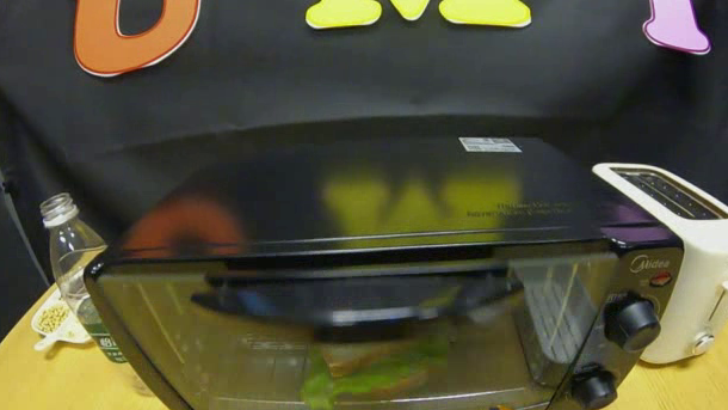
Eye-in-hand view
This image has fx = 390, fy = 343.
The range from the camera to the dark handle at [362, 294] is 16.0 centimetres.
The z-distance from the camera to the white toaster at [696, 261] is 19.8 centimetres.
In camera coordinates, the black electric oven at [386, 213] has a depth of 18.4 centimetres.
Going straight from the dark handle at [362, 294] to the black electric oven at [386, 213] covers 4.8 centimetres.
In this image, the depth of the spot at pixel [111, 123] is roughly 51.6 centimetres.
